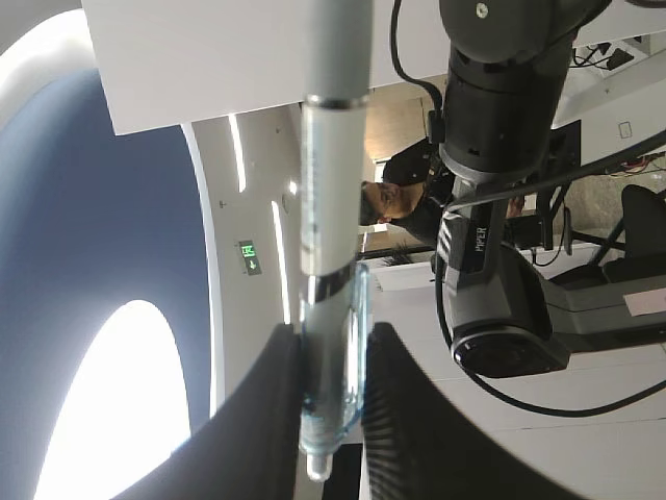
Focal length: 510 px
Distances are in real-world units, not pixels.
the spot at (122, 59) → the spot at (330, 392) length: 112 centimetres
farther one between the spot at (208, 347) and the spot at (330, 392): the spot at (208, 347)
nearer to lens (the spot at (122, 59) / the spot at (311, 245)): the spot at (311, 245)
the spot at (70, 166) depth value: 217 centimetres
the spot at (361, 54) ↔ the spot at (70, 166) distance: 237 centimetres
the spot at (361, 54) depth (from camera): 9 centimetres
